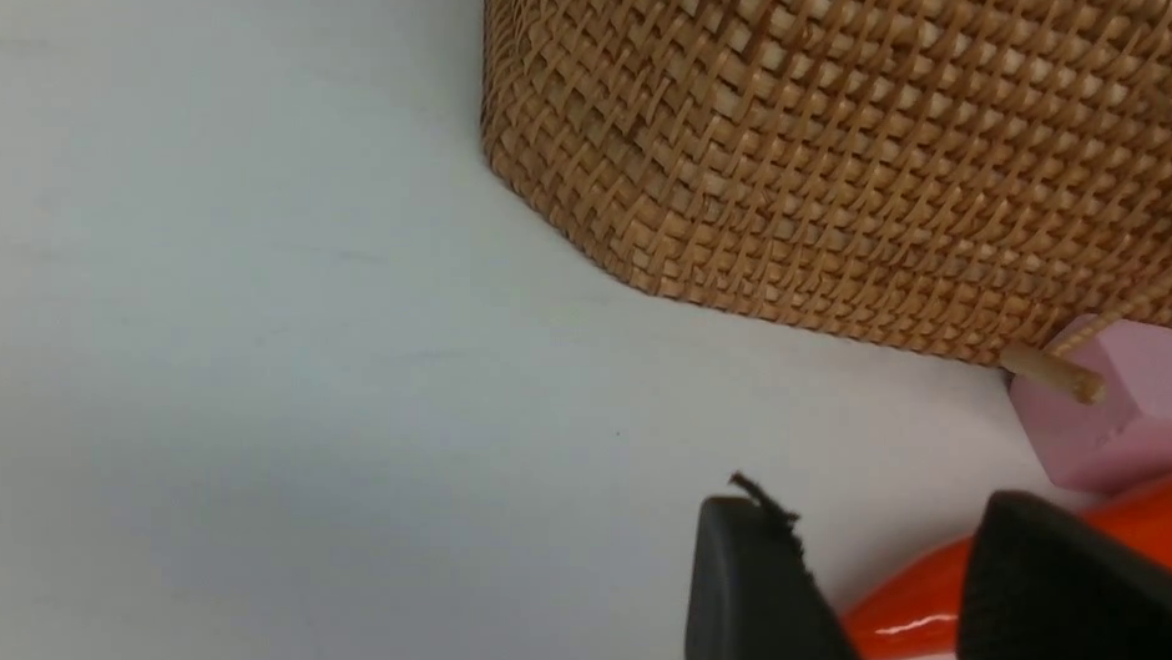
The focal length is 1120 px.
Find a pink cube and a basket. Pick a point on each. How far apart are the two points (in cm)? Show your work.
Pink cube: pixel (1153, 431), depth ≈ 28.9 cm
Basket: pixel (854, 106), depth ≈ 26.6 cm
Offset in the image plane ≈ 11.6 cm
Depth offset = 28.9 - 26.6 = 2.3 cm
Straight-line distance = √(offset in the image plane² + depth offset²) = √(11.6² + 2.3²) = 11.8 cm
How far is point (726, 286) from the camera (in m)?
0.309
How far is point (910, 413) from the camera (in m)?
0.312
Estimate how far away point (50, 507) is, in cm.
21.7
